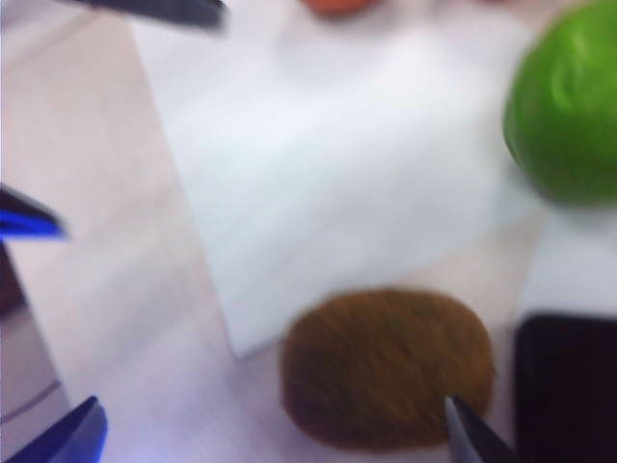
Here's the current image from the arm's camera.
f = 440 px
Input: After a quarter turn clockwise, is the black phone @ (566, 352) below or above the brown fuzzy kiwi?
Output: Below
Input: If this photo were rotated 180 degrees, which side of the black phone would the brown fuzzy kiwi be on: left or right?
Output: Right
